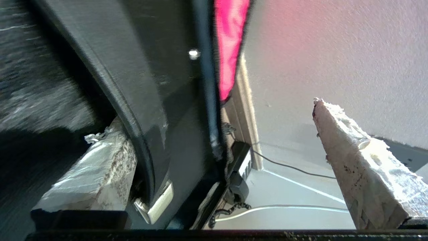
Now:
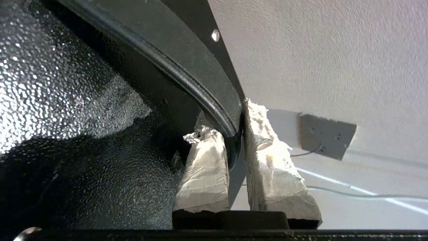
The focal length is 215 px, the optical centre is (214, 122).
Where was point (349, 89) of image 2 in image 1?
out of view
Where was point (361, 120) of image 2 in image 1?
out of view
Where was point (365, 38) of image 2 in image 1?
out of view
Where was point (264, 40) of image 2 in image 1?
[424, 38]
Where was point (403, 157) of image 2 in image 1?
out of view
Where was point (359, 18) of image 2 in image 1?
out of view
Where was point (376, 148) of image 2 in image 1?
out of view
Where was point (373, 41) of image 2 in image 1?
out of view
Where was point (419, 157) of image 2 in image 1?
out of view
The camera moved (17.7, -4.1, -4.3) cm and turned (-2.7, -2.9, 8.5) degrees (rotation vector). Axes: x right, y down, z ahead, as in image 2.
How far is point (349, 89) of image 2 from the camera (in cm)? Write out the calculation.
In image 1: out of view, so can't triangulate
Depth ≈ 29.2 cm
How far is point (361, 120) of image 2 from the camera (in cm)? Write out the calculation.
In image 1: out of view, so can't triangulate
Depth ≈ 34.2 cm
